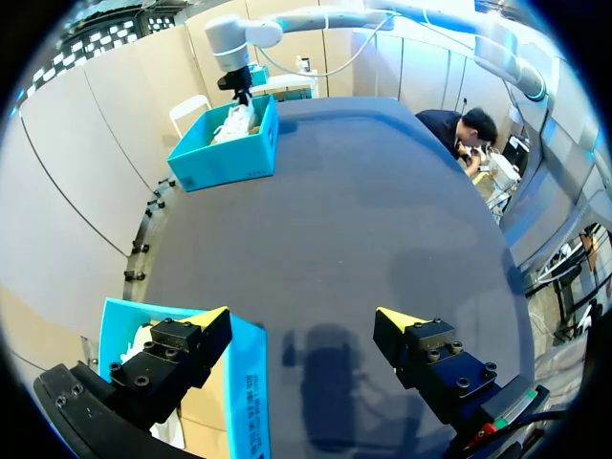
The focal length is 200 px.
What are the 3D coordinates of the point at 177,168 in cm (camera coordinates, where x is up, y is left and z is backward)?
(19.3, 37.3, -49.0)

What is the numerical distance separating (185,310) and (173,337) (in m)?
0.200

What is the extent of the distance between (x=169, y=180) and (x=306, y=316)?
94.85 inches

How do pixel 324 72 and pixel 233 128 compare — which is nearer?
pixel 233 128

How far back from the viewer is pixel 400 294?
338mm

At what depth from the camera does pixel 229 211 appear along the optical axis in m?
0.499

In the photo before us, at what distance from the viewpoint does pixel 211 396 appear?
0.253 metres

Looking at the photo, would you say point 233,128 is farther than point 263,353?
Yes

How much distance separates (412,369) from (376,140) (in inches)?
28.13

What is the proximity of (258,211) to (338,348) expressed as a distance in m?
0.354

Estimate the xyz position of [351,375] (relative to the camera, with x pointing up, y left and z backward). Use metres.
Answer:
(-0.233, -0.079, -0.270)

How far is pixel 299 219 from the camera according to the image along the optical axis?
460 millimetres

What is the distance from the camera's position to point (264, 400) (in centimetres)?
24.3

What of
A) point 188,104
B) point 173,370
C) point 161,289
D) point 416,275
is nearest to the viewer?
point 173,370

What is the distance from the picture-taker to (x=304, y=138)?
2.178 ft

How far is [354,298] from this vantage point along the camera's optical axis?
1.135 feet

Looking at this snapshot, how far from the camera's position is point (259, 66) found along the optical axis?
142.8cm

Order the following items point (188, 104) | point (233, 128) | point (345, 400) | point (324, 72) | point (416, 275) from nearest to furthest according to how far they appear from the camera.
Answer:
point (345, 400), point (416, 275), point (233, 128), point (188, 104), point (324, 72)

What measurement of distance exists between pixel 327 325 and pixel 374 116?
840mm

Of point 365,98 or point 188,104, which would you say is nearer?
point 365,98

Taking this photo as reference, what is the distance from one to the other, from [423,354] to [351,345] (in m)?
0.284

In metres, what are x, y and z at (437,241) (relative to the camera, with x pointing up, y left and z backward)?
(-0.016, -0.302, -0.387)

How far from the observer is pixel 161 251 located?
0.455 metres
